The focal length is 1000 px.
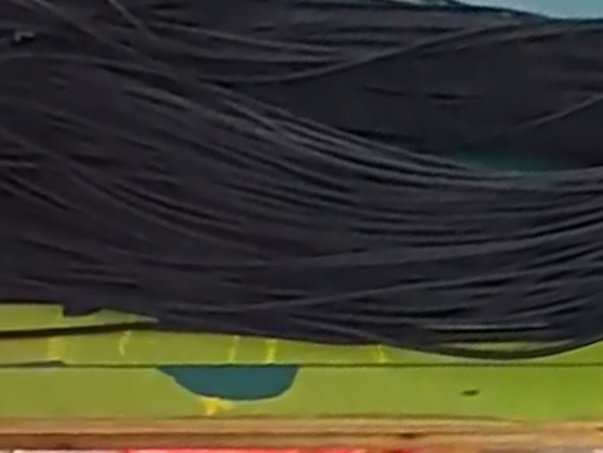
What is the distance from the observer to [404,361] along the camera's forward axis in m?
0.505

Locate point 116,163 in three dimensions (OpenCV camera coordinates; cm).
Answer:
(-10.6, -3.6, 59.2)

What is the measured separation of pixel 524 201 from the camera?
0.513 metres

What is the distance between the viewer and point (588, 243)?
0.492m

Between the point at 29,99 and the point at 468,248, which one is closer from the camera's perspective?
the point at 468,248

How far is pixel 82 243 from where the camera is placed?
0.569 metres

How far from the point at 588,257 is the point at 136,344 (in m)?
0.237

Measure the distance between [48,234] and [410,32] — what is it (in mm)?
269

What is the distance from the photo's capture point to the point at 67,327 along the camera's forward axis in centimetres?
53.7

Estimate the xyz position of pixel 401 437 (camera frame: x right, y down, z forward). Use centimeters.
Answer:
(4.9, 10.3, 48.0)

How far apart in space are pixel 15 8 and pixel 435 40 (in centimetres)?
28.7

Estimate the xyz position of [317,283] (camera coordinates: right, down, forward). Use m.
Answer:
(0.009, 0.031, 0.524)

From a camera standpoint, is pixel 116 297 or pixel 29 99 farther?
pixel 29 99

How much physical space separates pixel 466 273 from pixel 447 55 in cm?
19.6

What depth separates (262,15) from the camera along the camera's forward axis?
2.327 ft

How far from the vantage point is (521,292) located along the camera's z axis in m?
0.495

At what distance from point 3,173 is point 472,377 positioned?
30.5cm

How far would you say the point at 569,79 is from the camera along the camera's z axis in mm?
610

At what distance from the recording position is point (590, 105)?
1.958 ft

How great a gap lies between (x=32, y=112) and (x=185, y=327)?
0.595ft
